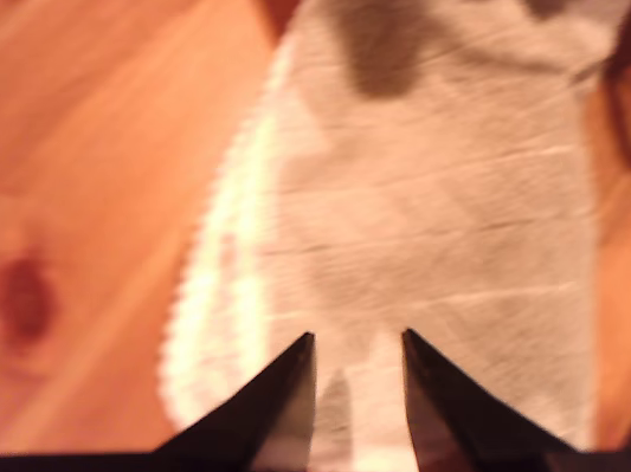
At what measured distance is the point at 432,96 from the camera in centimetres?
20.9

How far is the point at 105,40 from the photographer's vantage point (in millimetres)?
198

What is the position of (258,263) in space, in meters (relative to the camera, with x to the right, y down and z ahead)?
(-0.020, 0.010, 0.190)

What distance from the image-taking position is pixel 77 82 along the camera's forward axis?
0.636ft

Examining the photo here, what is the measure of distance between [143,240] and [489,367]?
13.1 cm

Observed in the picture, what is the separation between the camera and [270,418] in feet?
0.295

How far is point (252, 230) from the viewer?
19.2 centimetres

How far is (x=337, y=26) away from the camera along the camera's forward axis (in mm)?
210

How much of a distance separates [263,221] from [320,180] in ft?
0.086

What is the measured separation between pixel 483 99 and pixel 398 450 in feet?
0.450

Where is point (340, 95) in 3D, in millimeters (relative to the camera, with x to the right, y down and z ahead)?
(10, -54, 205)

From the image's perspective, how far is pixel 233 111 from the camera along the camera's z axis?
199 mm

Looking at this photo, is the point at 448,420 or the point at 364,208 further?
the point at 364,208

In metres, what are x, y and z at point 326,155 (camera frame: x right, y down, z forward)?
(0.004, -0.030, 0.200)

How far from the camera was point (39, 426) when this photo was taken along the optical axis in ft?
0.569

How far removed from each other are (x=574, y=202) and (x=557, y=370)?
66 mm

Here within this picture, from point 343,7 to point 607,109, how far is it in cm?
11.6

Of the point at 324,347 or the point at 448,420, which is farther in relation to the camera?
the point at 324,347

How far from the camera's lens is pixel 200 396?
0.180m

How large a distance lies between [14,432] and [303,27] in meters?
0.171
